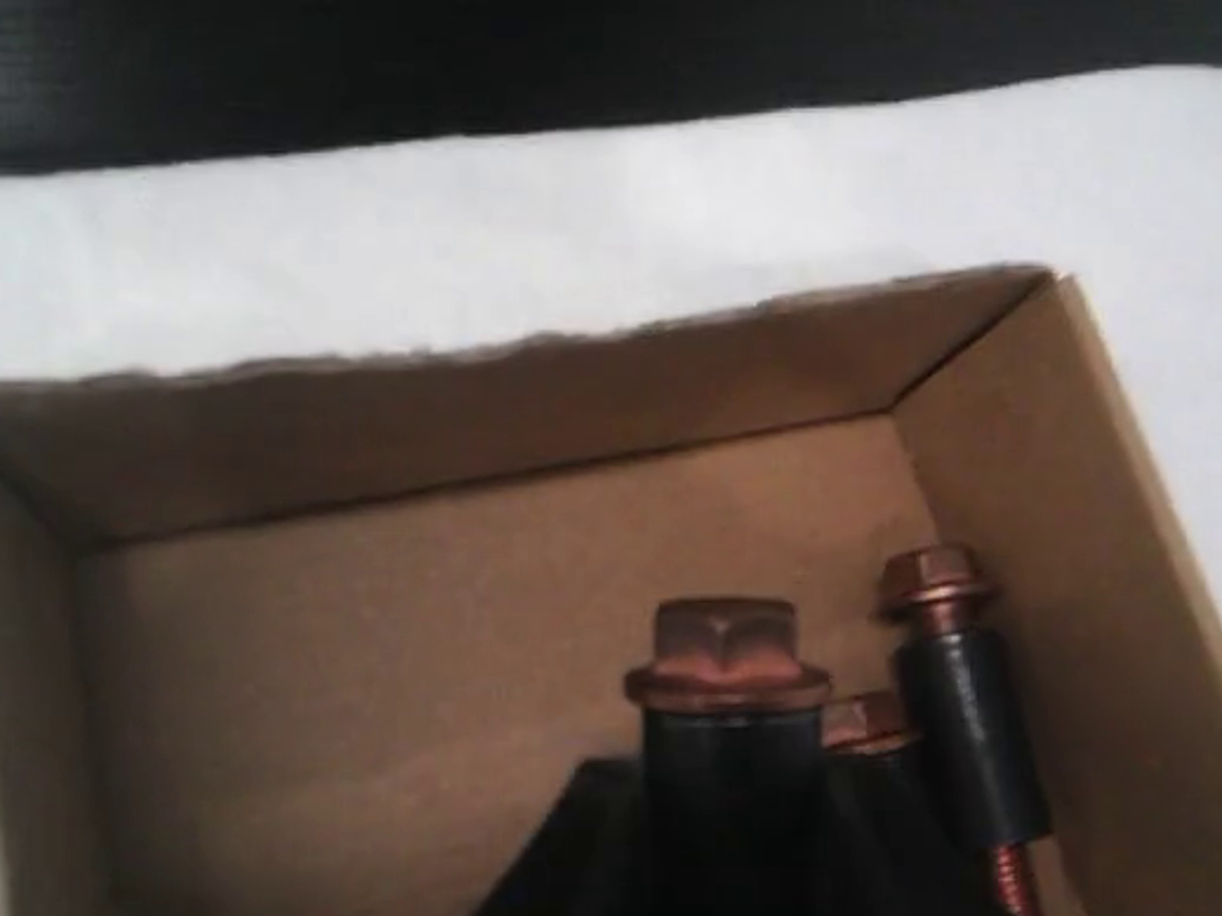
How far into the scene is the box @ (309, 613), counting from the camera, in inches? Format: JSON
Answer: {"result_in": 6.6}
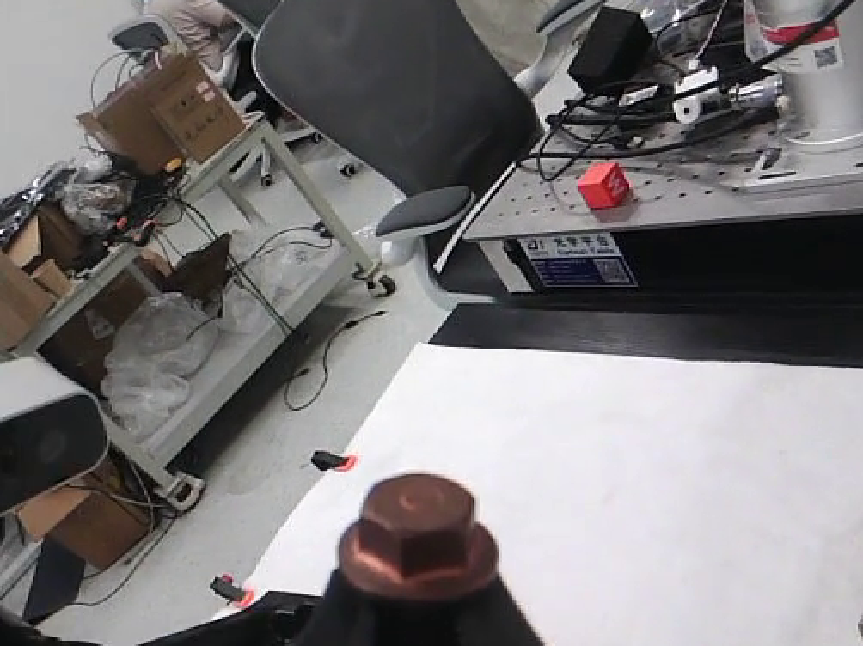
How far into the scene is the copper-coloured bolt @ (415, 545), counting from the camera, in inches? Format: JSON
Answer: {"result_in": 3.8}
